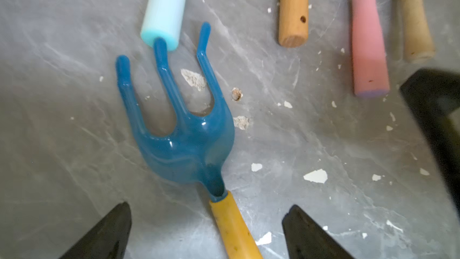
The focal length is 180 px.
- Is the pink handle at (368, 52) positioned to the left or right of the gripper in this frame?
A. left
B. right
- B
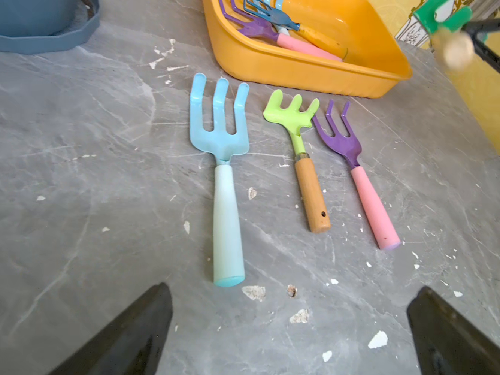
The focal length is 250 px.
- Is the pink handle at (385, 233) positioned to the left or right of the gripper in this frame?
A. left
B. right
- B
